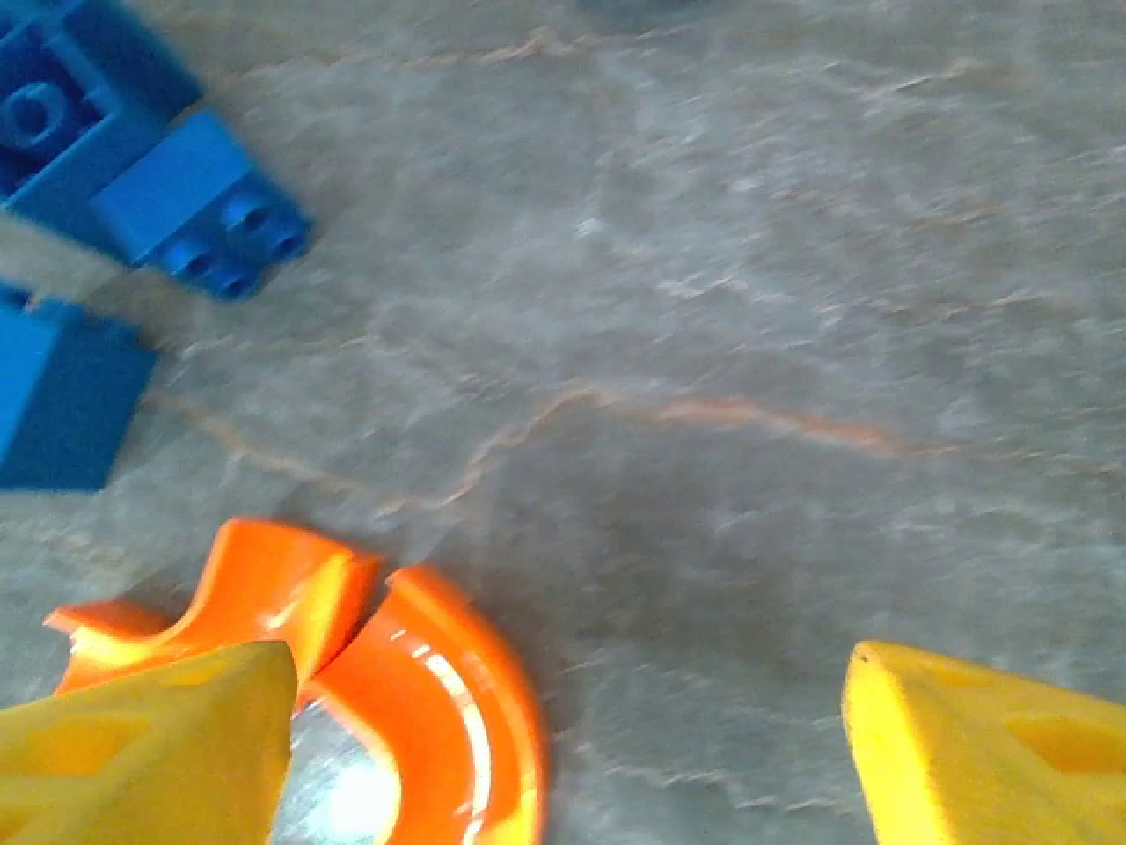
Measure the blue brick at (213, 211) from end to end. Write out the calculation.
Actual size ≈ 3.1 cm
Opposite edges: (151, 263), (260, 172)
Size in the image = sqrt((260 - 151)^2 + (263 - 172)^2) = 142 px
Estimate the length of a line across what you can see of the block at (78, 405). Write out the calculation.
Actual size ≈ 4.5 cm
Opposite edges: (78, 305), (78, 488)
Size in the image = 488 - 305 = 183 px
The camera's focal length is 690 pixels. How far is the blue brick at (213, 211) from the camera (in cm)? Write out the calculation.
Depth = focal length * actual size / size in the image = 690 * 3.1 / 142 = 15.1 cm
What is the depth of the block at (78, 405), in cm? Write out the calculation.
Depth = focal length * actual size / size in the image = 690 * 4.5 / 183 = 17.0 cm
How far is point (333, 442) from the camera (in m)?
0.17
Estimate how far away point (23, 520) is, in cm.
17.6
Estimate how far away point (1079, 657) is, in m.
0.15
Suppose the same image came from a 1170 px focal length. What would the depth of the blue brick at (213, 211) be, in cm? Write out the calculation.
Depth = focal length * actual size / size in the image = 1170 * 3.1 / 142 = 25.5 cm
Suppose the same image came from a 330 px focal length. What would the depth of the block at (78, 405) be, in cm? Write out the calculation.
Depth = focal length * actual size / size in the image = 330 * 4.5 / 183 = 8.1 cm
